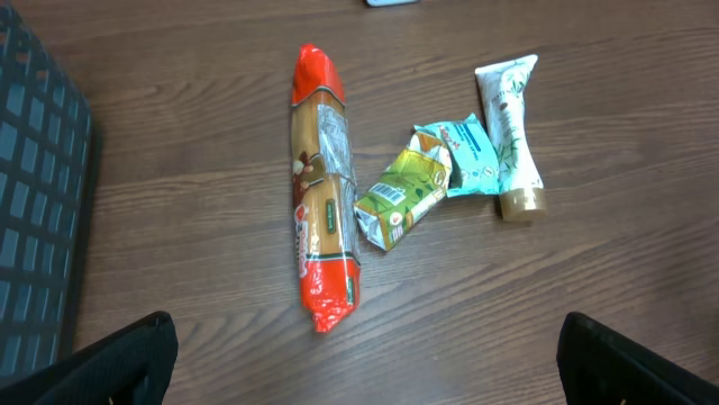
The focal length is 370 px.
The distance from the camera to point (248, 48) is 47 centimetres.
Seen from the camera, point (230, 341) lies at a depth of 36 centimetres.
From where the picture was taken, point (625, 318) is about 41 centimetres away.
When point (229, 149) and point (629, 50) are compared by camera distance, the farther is point (629, 50).
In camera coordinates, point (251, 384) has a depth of 35 centimetres.
